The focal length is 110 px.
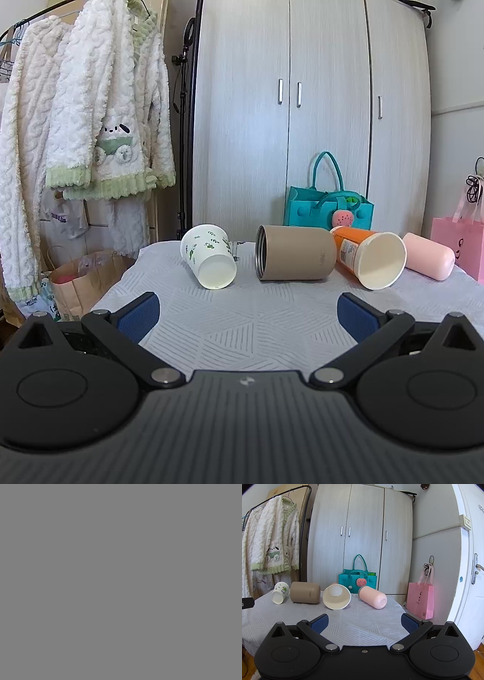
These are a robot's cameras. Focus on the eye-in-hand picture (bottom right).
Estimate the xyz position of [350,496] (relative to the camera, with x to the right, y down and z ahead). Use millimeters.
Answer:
(-129, -881, 795)

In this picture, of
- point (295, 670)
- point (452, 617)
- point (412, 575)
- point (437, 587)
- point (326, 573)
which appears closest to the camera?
point (295, 670)

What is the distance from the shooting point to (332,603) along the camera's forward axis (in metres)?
0.346

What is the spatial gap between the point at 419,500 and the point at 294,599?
135.7 centimetres

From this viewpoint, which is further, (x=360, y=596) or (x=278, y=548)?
(x=278, y=548)

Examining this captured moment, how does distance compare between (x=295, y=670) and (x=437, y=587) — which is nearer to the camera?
(x=295, y=670)

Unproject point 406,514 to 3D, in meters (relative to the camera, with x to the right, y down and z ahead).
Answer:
(0.451, -0.788, 0.937)

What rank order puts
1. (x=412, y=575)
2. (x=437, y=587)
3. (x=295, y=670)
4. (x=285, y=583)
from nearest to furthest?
1. (x=295, y=670)
2. (x=285, y=583)
3. (x=437, y=587)
4. (x=412, y=575)

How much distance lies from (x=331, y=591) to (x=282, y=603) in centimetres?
19.8

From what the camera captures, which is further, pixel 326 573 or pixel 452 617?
pixel 326 573

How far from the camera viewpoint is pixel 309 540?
85.3 cm

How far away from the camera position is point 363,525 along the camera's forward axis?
904 mm

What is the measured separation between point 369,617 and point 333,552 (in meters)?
0.784

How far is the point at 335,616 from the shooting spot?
30.2 cm

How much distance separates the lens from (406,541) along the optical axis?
1.021 metres

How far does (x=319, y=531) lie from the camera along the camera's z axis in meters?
0.847

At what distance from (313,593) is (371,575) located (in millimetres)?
546

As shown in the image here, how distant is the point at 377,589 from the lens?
1.093 m

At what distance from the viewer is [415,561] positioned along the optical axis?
3.387 ft

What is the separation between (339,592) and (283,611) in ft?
0.634

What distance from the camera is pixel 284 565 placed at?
2.140ft

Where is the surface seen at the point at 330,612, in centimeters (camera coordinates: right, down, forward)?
(-9.8, 7.0, 32.0)

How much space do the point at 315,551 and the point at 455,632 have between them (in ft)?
3.408
